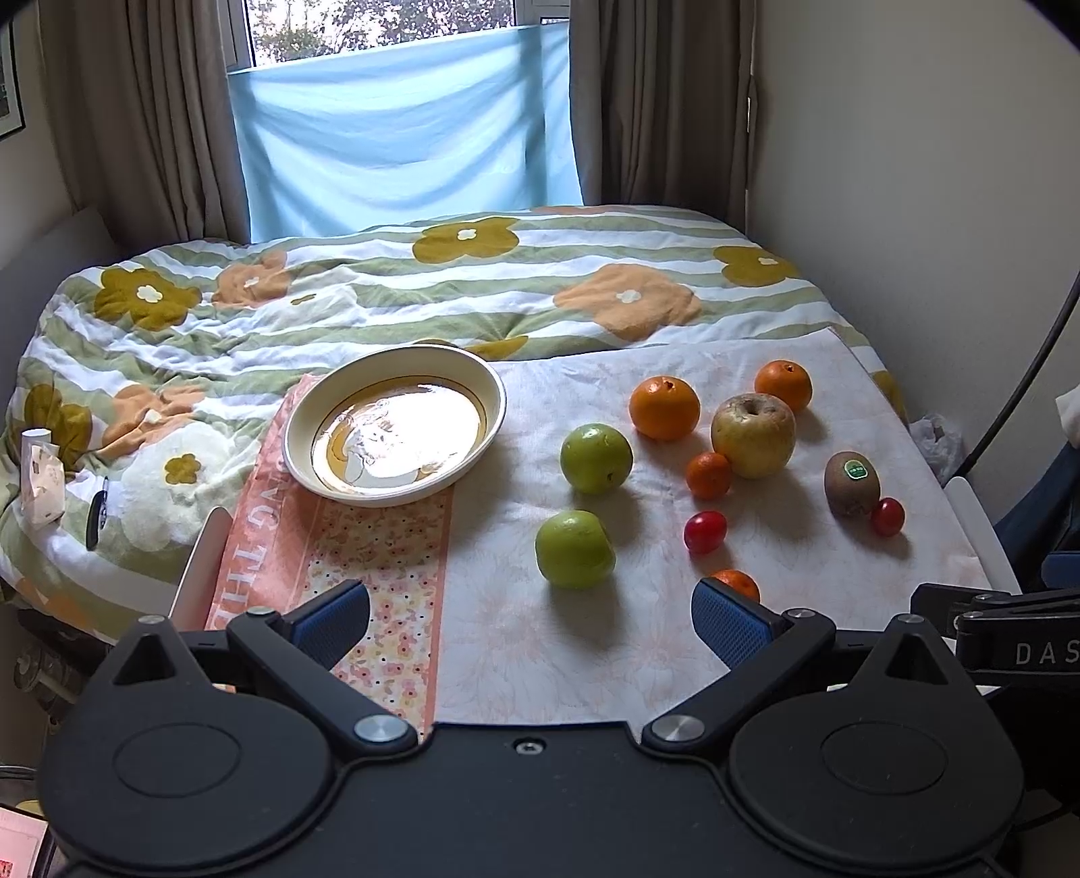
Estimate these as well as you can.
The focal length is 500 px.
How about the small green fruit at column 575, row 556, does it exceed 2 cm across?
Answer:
yes
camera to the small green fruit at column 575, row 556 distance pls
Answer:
12 in
